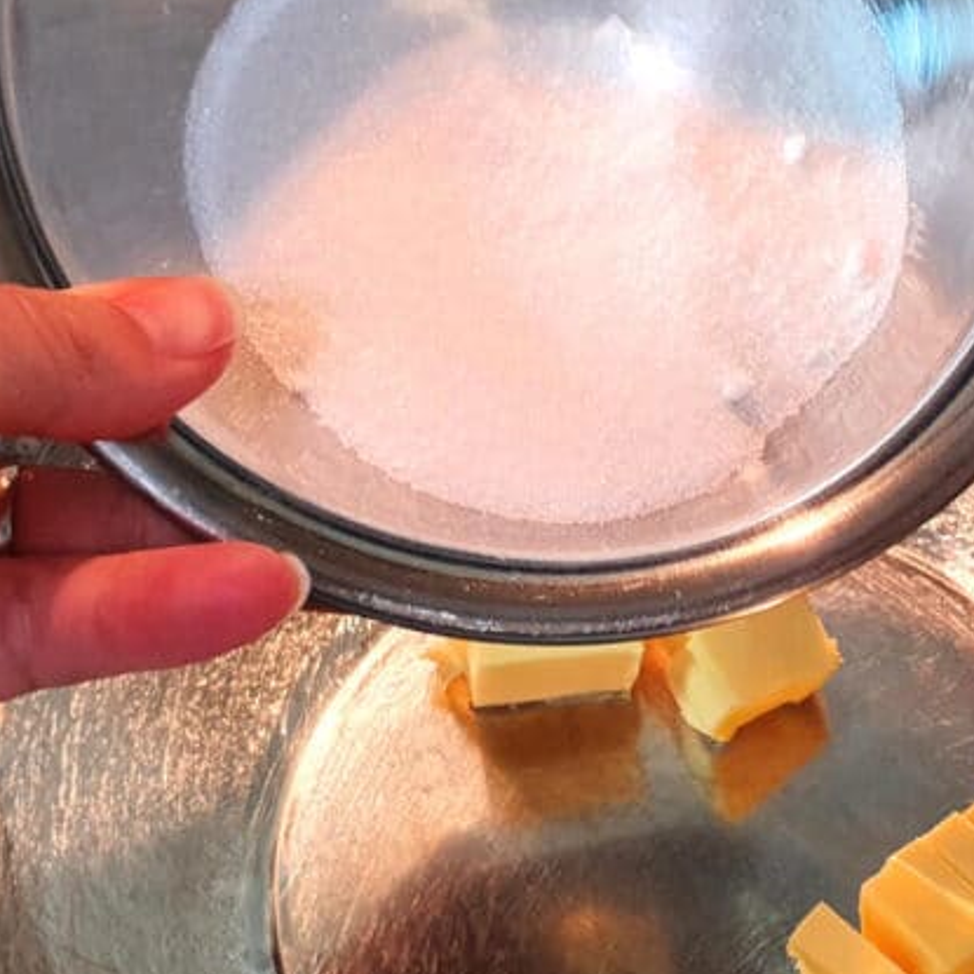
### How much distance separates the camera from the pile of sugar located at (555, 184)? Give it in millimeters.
458

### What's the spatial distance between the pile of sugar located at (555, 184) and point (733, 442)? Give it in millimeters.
45

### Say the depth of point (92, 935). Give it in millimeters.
508

